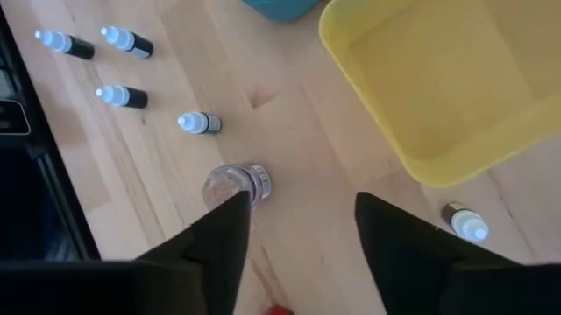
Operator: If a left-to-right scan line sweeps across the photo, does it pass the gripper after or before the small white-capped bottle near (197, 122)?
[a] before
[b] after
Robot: b
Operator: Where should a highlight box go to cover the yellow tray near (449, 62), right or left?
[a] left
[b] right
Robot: b
